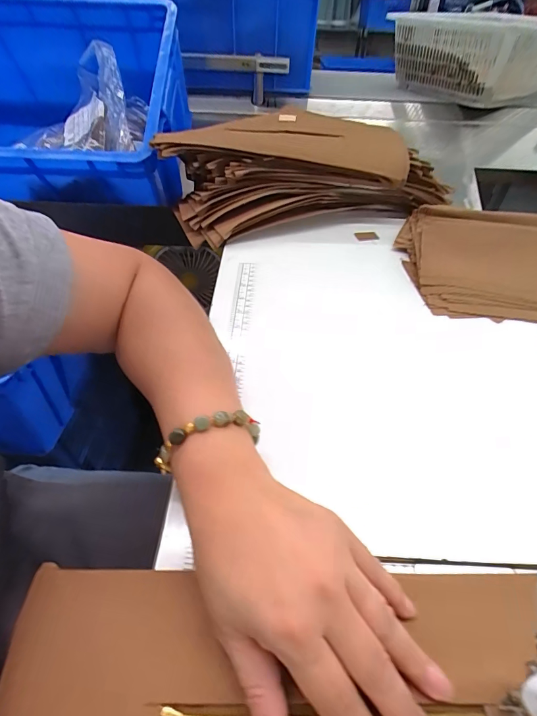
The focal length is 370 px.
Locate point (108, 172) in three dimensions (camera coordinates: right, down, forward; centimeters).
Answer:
(-23.8, -27.7, 55.1)

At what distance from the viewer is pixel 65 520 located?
1.139 feet

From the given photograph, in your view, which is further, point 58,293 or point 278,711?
point 58,293

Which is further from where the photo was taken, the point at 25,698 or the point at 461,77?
the point at 461,77

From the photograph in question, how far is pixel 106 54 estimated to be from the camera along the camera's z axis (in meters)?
0.57

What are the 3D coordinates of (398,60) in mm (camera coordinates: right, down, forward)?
(318, -728, 905)

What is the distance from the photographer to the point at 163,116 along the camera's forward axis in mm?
576

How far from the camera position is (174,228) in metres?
0.64

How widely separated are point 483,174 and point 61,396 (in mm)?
969

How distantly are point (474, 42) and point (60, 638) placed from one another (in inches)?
45.00

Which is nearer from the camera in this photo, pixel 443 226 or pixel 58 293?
pixel 58 293

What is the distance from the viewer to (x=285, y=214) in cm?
52.0

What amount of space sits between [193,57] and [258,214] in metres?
0.53

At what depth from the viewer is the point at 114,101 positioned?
55.5cm

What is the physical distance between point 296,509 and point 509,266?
40.3 centimetres

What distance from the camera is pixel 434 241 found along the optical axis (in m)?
0.47

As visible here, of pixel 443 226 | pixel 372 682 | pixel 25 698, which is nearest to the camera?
pixel 372 682

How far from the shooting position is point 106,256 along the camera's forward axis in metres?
0.31

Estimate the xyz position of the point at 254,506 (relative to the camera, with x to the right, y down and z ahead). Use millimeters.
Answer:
(-8, 86, 214)

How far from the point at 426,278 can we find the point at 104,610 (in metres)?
0.44

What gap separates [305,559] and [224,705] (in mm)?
85

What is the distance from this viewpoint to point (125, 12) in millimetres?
636

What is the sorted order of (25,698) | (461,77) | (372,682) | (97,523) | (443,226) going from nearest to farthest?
(372,682), (25,698), (97,523), (443,226), (461,77)
